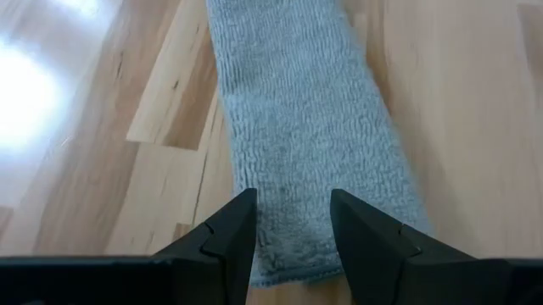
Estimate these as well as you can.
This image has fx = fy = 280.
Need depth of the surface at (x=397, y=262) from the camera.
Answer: Around 0.061 m.
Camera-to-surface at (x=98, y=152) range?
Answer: Around 0.161 m.
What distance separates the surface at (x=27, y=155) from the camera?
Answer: Around 0.162 m.
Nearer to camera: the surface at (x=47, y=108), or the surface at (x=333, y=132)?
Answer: The surface at (x=333, y=132).
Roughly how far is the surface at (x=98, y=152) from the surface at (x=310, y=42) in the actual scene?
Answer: Around 0.140 m.
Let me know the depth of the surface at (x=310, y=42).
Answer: Around 0.159 m.
